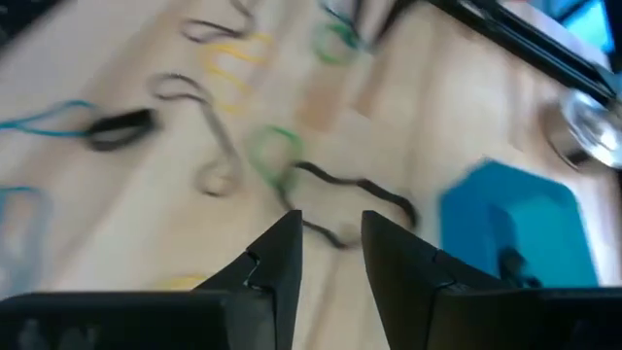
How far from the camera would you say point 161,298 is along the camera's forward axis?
0.117 feet

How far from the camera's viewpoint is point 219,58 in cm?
32.4

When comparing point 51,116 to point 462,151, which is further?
point 462,151

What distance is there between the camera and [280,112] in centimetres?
32.4

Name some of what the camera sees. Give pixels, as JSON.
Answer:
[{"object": "long dark band", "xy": [355, 195]}]

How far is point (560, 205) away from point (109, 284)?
426 mm

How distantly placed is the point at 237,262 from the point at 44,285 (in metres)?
0.219

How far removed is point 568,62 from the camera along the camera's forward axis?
1.797 feet

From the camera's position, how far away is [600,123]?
44.6 centimetres

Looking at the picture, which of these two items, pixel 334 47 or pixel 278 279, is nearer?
pixel 278 279

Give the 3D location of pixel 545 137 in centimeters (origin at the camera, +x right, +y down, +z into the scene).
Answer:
(35.2, -5.3, 46.6)

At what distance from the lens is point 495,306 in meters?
0.046

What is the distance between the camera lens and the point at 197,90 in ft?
0.990

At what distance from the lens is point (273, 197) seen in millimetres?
285

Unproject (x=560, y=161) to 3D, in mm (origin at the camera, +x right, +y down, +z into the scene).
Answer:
(364, -16, 454)

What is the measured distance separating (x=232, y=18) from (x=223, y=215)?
0.739ft

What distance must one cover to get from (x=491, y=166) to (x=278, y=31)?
27.2 centimetres

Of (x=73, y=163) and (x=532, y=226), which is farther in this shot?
(x=532, y=226)
